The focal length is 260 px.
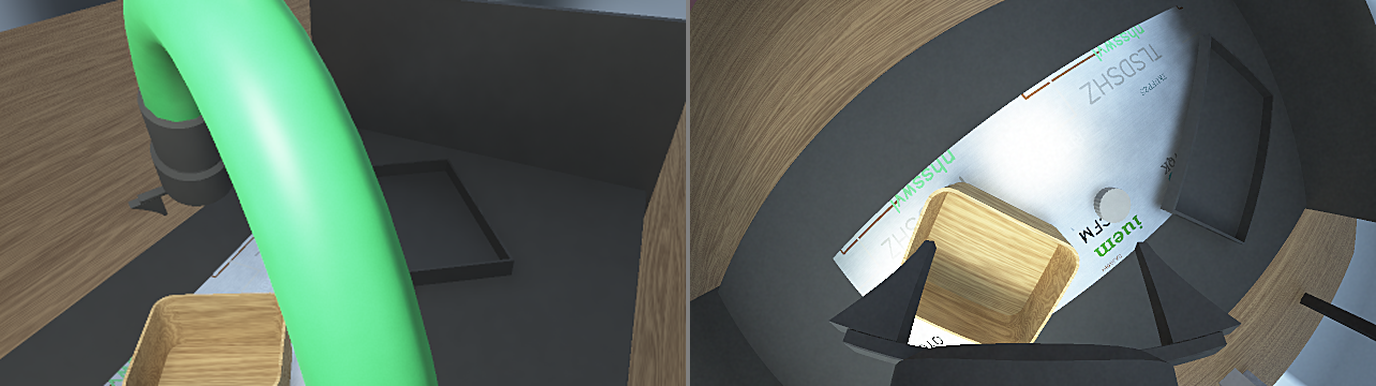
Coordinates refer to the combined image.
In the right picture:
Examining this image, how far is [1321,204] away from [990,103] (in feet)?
2.657

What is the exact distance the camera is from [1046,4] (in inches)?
11.30

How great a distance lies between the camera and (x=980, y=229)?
30.5 centimetres

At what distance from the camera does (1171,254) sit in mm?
347

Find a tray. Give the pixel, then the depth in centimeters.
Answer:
(1222, 144), 33.7 centimeters

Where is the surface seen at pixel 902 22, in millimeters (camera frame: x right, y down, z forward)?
(-603, -780, 880)

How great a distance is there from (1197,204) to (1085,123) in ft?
0.720

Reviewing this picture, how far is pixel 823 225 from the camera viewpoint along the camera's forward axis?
11.02 inches

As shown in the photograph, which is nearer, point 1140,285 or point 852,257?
point 852,257

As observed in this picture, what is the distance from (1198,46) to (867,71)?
1210mm

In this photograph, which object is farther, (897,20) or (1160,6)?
(897,20)

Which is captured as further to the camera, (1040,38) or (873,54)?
(873,54)

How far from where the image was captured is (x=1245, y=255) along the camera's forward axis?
0.375 metres

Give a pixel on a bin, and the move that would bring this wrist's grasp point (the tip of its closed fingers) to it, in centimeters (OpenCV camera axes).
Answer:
(989, 267), offset (-5.6, 7.3, 21.2)

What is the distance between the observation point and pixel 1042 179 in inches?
12.23

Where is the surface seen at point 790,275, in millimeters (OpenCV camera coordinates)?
(-413, 141, 276)

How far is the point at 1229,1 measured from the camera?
32.0cm

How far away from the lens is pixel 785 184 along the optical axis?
264 mm

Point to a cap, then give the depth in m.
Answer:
(1112,205), 0.302 m

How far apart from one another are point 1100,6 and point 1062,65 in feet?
0.418
